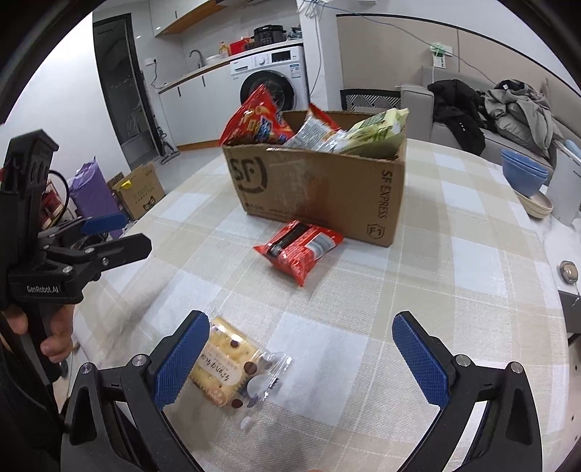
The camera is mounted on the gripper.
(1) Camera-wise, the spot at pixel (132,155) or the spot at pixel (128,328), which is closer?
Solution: spot at pixel (128,328)
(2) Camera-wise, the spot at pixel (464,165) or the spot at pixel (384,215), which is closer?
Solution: spot at pixel (384,215)
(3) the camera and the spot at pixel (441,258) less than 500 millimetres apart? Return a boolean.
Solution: True
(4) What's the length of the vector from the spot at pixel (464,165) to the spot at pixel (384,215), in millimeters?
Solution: 378
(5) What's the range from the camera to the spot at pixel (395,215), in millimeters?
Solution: 209
